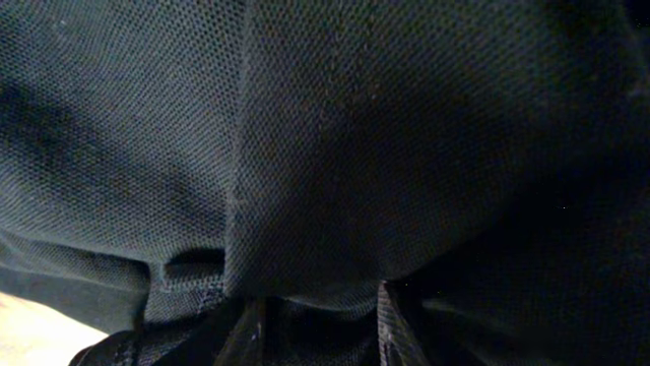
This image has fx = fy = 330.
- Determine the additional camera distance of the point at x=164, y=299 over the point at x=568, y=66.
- Depth difference is 3 cm.
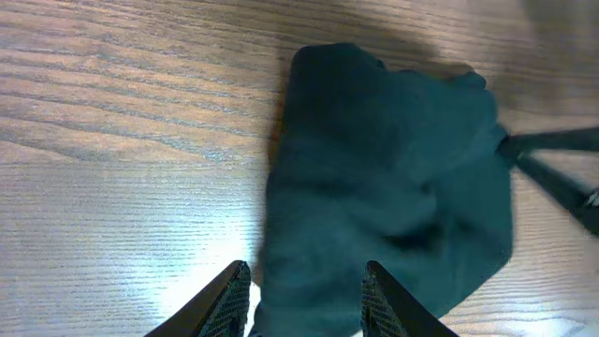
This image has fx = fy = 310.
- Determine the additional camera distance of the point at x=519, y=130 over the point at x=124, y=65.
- Depth difference is 8 cm.
